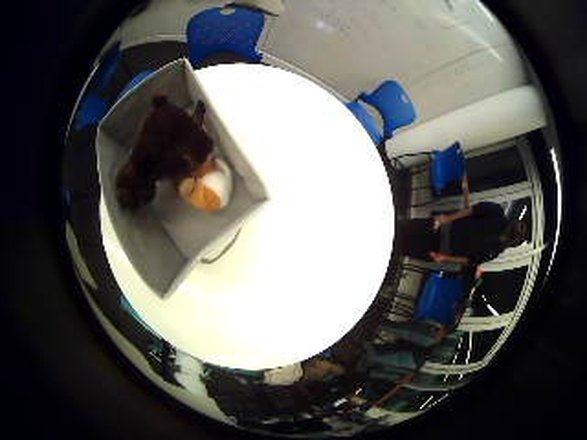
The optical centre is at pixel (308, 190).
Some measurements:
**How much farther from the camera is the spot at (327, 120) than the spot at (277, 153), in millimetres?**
Roughly 115 millimetres.

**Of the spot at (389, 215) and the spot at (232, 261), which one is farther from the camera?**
The spot at (389, 215).

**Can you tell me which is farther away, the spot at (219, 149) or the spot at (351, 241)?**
The spot at (351, 241).

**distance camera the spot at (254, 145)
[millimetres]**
Roughly 339 millimetres.

